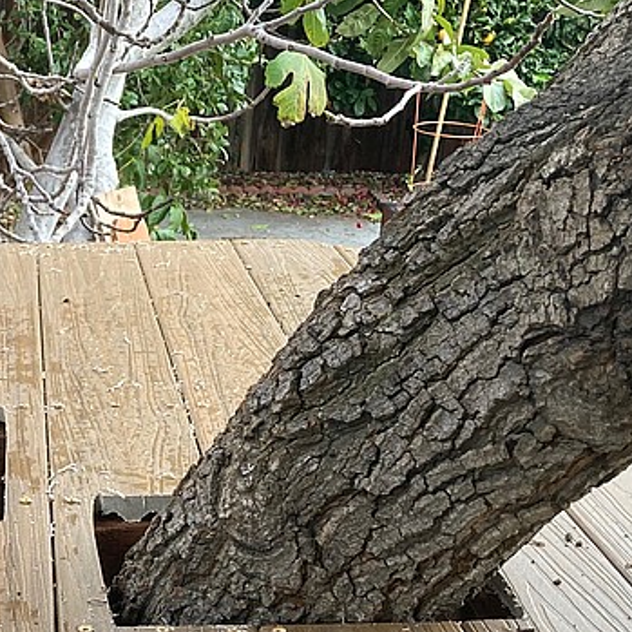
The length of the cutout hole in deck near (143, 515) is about 0.31 metres.
